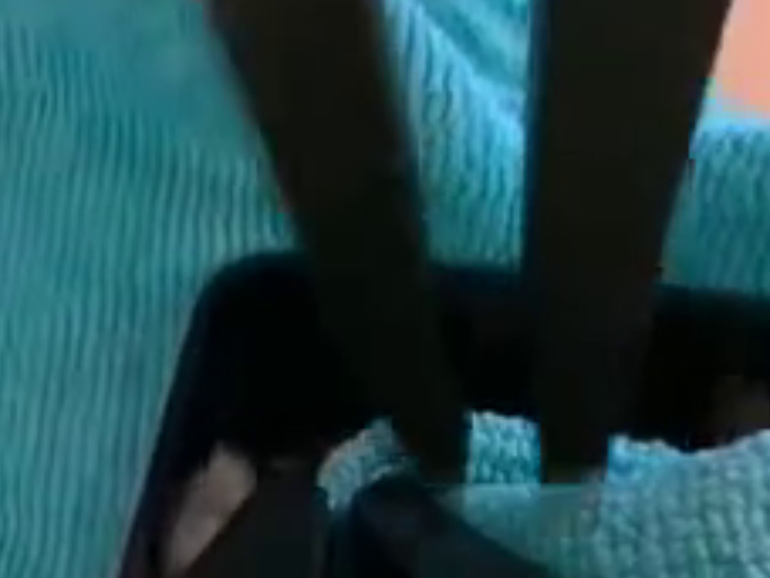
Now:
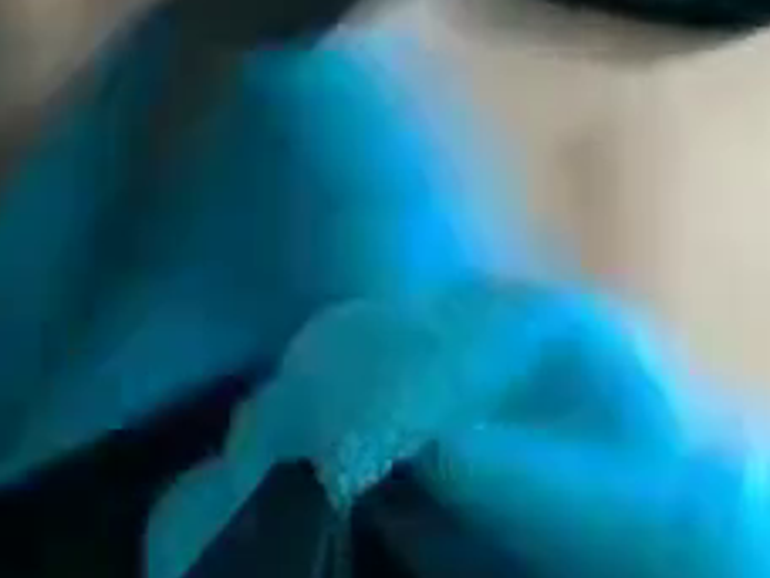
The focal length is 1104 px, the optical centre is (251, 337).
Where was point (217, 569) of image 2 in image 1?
on the gripper
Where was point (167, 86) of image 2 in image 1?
moved
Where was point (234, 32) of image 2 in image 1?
moved
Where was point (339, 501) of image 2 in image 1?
on the gripper
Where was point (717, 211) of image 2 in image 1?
out of view
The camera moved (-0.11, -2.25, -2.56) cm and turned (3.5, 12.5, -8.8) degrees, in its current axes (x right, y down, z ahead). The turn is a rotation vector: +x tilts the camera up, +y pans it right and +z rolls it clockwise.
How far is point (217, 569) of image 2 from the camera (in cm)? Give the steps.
Same point in image 1: it moves with the camera, so can't triangulate
Depth ≈ 8.0 cm
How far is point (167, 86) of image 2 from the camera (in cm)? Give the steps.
Same point in image 1: it moved, so can't triangulate
Depth ≈ 12.5 cm
